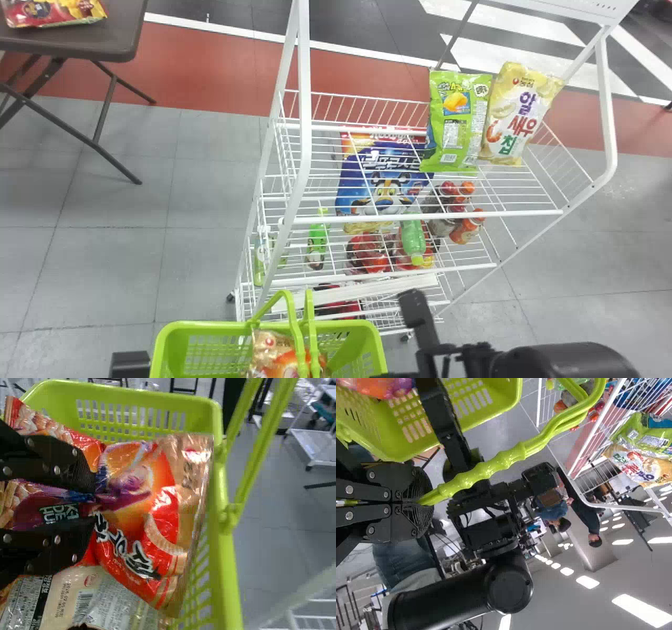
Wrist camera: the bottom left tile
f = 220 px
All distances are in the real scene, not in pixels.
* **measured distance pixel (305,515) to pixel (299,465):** 0.56 meters
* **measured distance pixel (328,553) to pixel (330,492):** 0.58 meters
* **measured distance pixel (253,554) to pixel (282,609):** 0.95 meters
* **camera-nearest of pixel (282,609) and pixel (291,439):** Pixel (282,609)
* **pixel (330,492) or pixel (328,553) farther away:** Pixel (330,492)
